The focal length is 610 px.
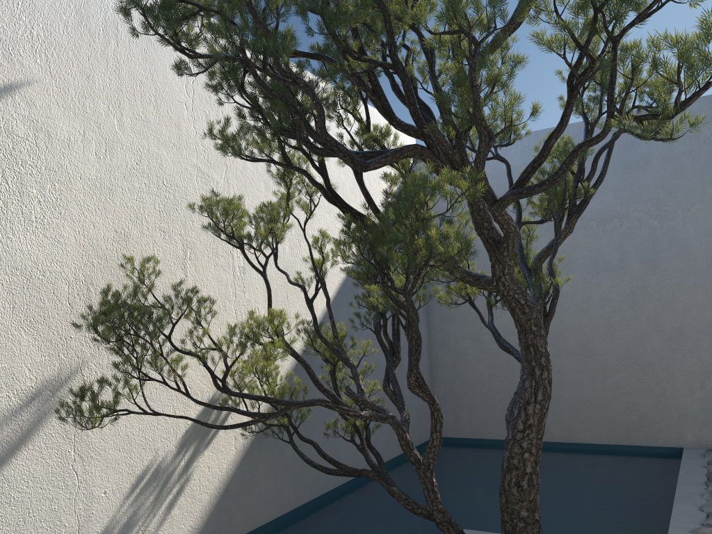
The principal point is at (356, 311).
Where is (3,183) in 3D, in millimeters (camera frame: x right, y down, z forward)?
(-1407, -512, 2452)

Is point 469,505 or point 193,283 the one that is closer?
point 193,283

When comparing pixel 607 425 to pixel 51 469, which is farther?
pixel 607 425

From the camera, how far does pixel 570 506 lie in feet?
12.5

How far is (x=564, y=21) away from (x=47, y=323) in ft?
7.32

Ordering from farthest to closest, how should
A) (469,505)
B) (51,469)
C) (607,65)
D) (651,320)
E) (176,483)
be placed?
(651,320)
(469,505)
(176,483)
(51,469)
(607,65)

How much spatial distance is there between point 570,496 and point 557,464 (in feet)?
2.84

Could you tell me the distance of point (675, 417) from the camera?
16.2 feet

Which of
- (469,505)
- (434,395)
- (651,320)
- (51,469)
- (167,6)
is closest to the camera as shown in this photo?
(167,6)

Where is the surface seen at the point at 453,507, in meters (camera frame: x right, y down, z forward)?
(0.62, 1.26, 3.93)

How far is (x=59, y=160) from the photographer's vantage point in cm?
267

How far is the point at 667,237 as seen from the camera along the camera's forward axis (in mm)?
4942

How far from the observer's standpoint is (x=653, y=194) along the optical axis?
4984mm

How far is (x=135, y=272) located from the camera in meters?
2.71

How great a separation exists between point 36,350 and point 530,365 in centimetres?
206

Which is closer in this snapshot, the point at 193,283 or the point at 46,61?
the point at 46,61

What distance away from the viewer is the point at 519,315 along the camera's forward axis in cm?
266

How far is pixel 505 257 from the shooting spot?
101 inches

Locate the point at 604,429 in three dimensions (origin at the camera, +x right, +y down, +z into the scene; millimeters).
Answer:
(2107, 998, 5213)

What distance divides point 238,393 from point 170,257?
3.09 feet

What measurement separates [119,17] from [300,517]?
3.02 m

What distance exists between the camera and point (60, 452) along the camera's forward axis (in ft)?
8.51

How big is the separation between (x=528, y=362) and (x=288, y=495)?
1.99 metres
